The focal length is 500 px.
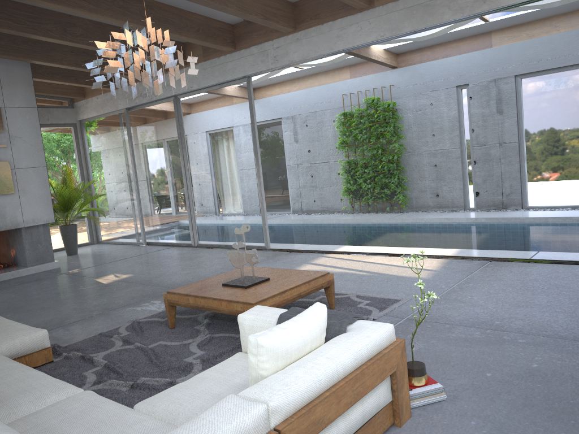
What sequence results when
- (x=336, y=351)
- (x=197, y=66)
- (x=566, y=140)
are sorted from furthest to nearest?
(x=566, y=140), (x=197, y=66), (x=336, y=351)

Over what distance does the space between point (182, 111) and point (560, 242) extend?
6332 millimetres

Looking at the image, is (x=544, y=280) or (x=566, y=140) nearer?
(x=544, y=280)

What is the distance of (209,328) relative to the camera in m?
4.35

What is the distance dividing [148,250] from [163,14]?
14.4 ft

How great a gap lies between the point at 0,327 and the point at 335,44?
16.3 feet

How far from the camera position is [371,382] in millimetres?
2286

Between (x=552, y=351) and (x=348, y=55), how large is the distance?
26.3 feet

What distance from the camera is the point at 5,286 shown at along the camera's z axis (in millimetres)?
7294

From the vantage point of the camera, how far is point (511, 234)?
7490 mm

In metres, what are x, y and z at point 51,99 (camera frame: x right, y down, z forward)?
(-5.02, -2.47, 10.57)

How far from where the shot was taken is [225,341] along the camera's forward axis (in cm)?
398

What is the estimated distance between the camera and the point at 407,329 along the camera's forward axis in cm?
384

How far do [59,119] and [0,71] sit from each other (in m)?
2.85

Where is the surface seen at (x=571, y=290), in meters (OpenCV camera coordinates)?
(2.45, 0.64, 4.36)

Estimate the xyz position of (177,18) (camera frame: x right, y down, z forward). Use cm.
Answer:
(-152, -270, 680)

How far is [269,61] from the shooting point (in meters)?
7.29

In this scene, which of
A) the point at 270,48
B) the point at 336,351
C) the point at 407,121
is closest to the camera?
the point at 336,351

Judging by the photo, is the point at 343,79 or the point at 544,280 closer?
the point at 544,280

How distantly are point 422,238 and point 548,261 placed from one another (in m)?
2.63

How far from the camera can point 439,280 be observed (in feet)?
16.9

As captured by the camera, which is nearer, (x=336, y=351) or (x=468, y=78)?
(x=336, y=351)

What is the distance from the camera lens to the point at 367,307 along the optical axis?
448cm
